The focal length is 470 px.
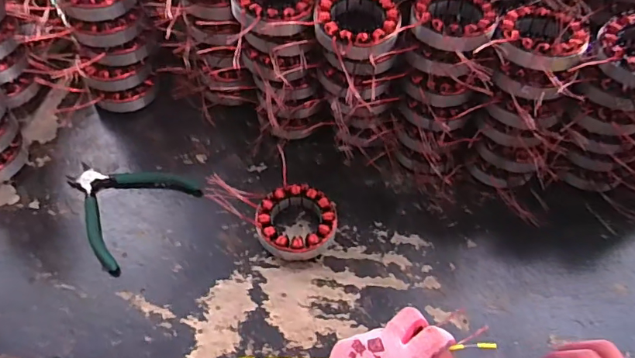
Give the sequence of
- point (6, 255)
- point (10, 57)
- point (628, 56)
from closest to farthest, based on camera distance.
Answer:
point (628, 56) → point (6, 255) → point (10, 57)

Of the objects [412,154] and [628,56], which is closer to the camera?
[628,56]

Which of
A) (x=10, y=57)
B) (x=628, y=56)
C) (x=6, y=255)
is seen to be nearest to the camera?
(x=628, y=56)

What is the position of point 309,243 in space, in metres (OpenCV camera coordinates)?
(-0.008, 0.069, 0.502)

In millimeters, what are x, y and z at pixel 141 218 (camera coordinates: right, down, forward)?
(-200, 45, 545)

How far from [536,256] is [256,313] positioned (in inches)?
12.29

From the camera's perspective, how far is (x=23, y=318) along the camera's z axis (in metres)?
0.464

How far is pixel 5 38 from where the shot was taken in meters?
0.585

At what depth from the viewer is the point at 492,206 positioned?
557 millimetres

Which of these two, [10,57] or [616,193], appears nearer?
[616,193]

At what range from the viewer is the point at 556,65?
484 millimetres

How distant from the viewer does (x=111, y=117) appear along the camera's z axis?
0.628 metres

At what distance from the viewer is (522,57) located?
1.488ft

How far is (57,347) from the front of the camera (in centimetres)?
44.9

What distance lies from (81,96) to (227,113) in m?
0.187

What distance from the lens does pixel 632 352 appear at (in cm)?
45.7

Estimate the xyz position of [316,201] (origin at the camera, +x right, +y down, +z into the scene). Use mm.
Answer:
(0, 26, 531)

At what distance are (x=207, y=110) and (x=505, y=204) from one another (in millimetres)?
392

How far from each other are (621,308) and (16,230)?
2.133 feet

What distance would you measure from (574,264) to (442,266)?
149 mm

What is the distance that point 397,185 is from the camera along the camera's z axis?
57.8cm

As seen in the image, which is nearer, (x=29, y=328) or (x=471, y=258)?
(x=29, y=328)

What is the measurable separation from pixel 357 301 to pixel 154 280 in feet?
0.692
